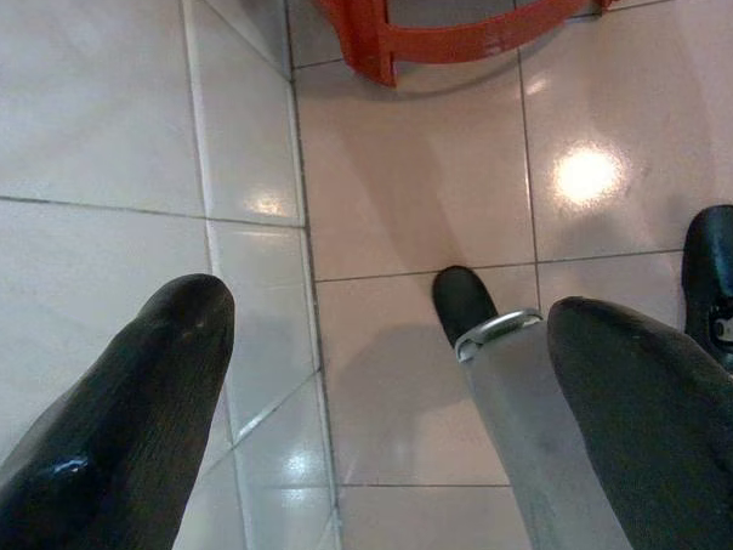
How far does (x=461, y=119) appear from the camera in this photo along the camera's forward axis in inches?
23.80

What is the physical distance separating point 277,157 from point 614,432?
0.51m

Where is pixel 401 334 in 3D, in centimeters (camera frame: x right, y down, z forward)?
(4.5, 7.7, 64.4)

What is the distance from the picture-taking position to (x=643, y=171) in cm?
57.2

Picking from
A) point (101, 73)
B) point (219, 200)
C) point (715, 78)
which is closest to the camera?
point (101, 73)

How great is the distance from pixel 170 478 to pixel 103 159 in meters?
0.26

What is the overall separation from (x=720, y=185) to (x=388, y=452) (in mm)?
514

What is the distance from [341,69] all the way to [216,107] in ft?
0.85

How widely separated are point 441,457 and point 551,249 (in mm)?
302

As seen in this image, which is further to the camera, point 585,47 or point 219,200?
point 585,47

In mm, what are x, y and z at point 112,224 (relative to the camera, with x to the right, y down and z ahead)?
(-145, -29, 280)

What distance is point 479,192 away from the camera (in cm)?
60.8

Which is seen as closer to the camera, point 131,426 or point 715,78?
point 131,426

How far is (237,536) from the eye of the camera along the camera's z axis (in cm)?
43.6

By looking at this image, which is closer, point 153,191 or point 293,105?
point 153,191

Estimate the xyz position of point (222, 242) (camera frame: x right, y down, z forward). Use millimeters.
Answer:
(-122, -28, 417)

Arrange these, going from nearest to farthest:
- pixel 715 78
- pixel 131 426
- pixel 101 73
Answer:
pixel 131 426 → pixel 101 73 → pixel 715 78

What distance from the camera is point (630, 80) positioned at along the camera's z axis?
0.57 metres

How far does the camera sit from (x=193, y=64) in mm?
386

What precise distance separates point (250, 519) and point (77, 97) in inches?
15.00

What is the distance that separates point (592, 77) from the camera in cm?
57.5

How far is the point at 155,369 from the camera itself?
6.9 centimetres

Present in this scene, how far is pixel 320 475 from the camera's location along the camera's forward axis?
638 millimetres
